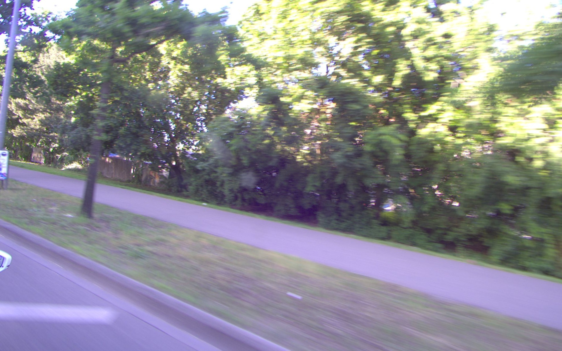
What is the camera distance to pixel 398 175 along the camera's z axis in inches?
419

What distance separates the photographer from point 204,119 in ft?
57.4

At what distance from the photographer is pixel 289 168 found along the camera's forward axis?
40.9ft

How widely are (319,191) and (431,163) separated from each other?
4428mm

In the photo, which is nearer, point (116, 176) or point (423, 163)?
point (423, 163)

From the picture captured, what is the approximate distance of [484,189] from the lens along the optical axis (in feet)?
27.3

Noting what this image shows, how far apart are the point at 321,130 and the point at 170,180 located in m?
13.4

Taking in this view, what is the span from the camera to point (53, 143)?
29176 millimetres

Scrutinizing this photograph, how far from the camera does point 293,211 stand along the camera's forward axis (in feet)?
44.1

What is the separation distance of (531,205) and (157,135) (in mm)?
15549

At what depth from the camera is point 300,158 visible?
46.5 feet

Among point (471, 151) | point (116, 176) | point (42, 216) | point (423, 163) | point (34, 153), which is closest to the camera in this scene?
point (42, 216)

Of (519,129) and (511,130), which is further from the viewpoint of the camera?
(511,130)

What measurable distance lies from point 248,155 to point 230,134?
115 cm

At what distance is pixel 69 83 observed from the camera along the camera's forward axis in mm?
15356

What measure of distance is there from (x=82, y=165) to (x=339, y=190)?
28605mm

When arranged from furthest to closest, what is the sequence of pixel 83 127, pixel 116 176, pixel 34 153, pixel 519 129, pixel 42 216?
pixel 34 153, pixel 116 176, pixel 83 127, pixel 519 129, pixel 42 216

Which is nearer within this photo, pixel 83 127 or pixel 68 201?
pixel 68 201

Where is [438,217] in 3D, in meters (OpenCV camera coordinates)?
(5.57, 1.15, 10.27)

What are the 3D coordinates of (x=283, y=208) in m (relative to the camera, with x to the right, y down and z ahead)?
(0.05, 1.13, 13.59)

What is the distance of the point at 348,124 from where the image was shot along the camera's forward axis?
9.31 metres

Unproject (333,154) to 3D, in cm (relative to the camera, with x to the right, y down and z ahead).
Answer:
(170, -93, 964)

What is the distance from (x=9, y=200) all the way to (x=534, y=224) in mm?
14108
